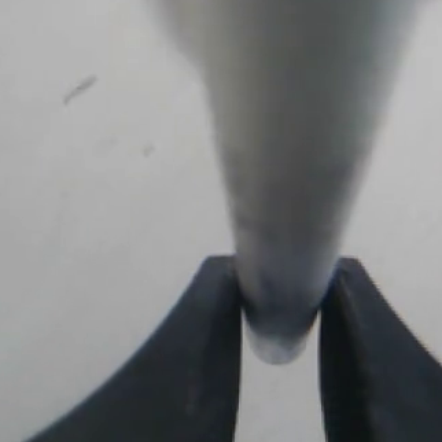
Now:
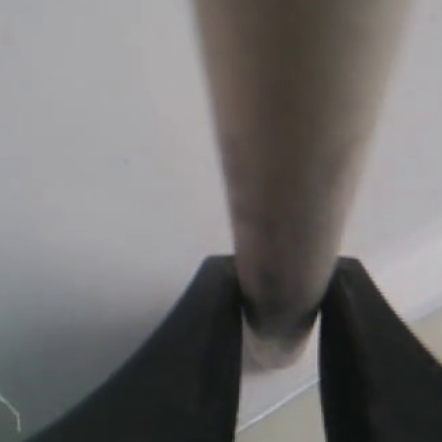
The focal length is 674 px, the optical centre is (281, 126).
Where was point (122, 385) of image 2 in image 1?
on the gripper
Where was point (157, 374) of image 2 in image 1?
on the gripper
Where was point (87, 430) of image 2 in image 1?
on the gripper
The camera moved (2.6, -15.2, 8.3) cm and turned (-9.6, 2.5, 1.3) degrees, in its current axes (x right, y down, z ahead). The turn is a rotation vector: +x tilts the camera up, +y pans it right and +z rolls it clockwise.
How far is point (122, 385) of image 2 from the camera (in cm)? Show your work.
Same point in image 1: it moves with the camera, so can't triangulate
Depth by eye ≈ 7.6 cm
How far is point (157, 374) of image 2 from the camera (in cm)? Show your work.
Same point in image 1: it moves with the camera, so can't triangulate
Depth by eye ≈ 7.8 cm
